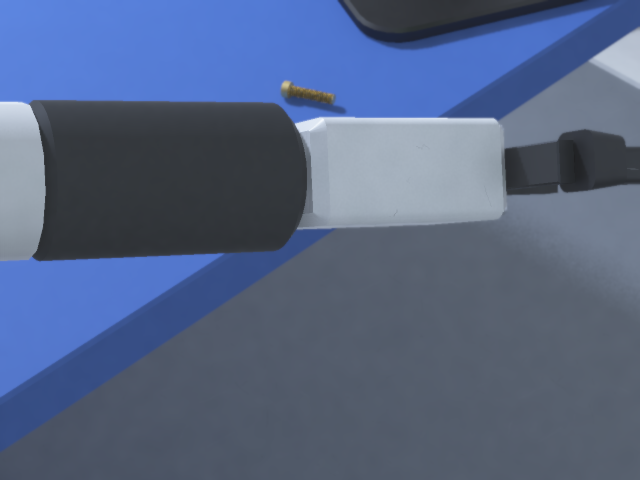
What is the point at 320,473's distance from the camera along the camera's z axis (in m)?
1.63

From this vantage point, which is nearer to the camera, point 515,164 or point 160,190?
point 160,190

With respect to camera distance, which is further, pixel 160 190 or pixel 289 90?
pixel 289 90

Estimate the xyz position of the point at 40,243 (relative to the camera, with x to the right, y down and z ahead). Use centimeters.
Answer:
(-7.3, 0.1, 35.2)

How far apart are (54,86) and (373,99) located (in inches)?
7.04

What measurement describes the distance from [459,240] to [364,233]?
138 millimetres

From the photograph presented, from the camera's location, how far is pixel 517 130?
7.019 feet

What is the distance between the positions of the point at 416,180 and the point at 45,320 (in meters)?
0.28

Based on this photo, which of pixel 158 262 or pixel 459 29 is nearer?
pixel 158 262

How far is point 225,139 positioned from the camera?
365 mm

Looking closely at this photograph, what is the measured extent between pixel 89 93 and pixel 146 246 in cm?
40.4

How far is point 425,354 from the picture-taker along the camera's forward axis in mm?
1777

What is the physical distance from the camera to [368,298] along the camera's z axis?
1861mm

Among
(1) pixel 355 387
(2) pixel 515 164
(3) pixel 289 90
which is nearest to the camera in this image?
(2) pixel 515 164

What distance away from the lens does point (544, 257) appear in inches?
75.27

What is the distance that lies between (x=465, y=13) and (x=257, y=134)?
43.6 cm

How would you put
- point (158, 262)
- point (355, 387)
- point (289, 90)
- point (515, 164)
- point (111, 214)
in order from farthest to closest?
point (355, 387)
point (289, 90)
point (158, 262)
point (515, 164)
point (111, 214)

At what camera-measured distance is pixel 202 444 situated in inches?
65.91

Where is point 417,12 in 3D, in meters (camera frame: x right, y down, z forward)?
(0.056, -0.132, 0.784)

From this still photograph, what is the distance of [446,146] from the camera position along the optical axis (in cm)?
38.9

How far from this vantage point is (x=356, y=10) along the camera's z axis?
788 millimetres

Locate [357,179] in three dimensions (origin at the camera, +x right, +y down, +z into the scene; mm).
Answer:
(10, -17, 376)

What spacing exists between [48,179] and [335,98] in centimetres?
40.1
